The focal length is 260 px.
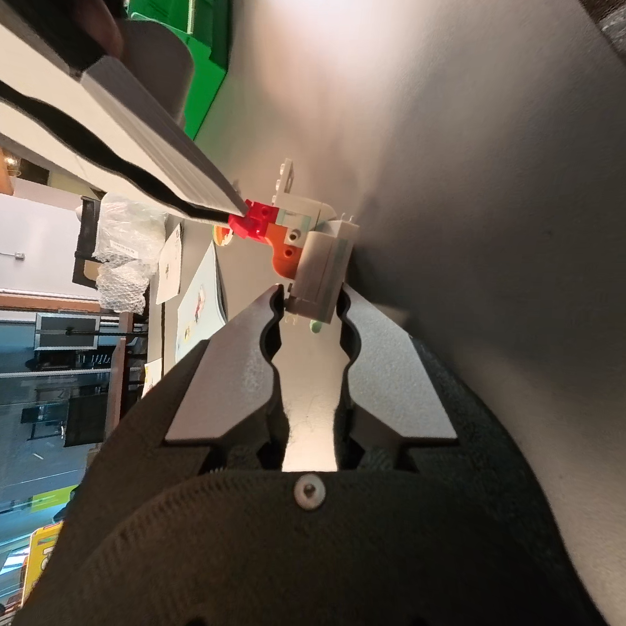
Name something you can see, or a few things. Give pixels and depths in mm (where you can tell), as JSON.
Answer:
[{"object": "green box", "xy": [203, 67], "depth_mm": 330}, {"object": "yellow box", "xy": [37, 558]}]

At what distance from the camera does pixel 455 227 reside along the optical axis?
109 millimetres

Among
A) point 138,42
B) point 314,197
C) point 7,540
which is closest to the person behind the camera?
point 138,42

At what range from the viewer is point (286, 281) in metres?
0.201

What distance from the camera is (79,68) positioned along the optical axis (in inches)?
3.06

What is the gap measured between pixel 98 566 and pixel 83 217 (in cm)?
233.9

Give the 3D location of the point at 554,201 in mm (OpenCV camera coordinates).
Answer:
(79, -36, 86)

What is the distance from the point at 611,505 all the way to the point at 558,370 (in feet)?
0.120

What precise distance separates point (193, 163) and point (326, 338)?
111mm

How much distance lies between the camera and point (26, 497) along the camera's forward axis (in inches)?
166.17

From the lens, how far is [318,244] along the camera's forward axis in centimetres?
12.3

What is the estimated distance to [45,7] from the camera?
7.2 cm

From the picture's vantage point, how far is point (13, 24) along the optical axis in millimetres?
71

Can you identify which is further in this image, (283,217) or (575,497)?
(283,217)

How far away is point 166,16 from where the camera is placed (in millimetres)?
418

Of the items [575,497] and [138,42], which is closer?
[575,497]

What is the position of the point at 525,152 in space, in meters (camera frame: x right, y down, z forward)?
(0.075, -0.057, 0.093)

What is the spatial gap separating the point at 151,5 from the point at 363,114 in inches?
20.57
